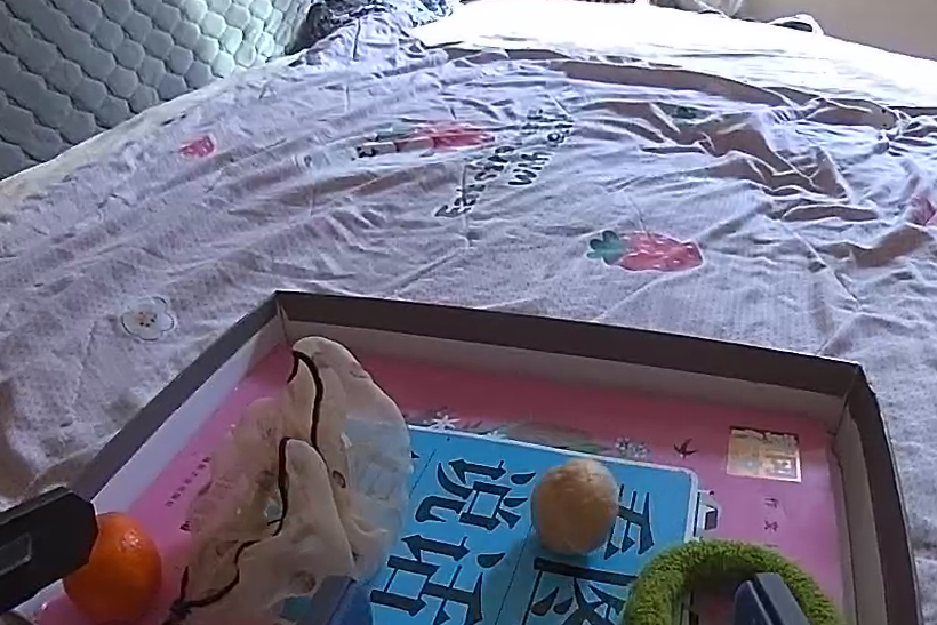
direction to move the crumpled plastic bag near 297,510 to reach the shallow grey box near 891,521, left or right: right
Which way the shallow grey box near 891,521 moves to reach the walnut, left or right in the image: left.
